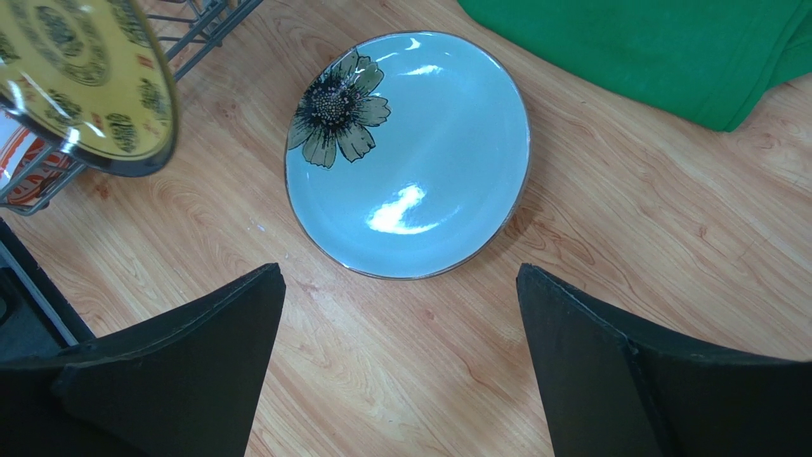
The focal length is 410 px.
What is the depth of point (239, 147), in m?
0.398
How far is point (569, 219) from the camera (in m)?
0.317
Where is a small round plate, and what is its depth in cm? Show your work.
Pixel: (407, 156)
Edge pixels: (407, 32), (407, 278)
Apparent span = 278 − 32 = 246 px
Physical span ≈ 19.5 cm
Depth = focal length × physical span / apparent span = 410 × 19.5 / 246 = 32.5 cm
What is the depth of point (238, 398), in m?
0.110
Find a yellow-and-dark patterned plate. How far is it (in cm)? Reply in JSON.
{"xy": [85, 75], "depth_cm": 21.2}
